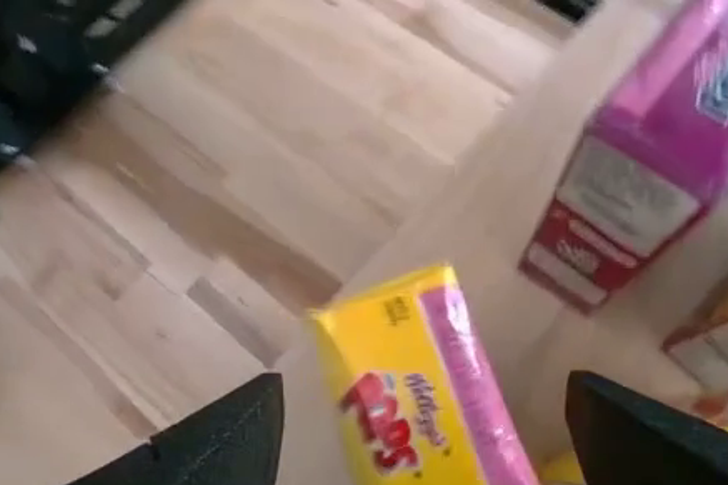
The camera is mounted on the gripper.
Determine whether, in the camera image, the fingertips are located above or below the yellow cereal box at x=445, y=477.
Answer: Above.
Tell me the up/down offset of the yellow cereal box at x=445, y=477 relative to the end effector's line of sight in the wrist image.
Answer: 1.1 inches down.
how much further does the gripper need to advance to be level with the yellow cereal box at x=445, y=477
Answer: 0.3 inches.
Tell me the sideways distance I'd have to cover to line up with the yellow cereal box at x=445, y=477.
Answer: 0.2 inches right.
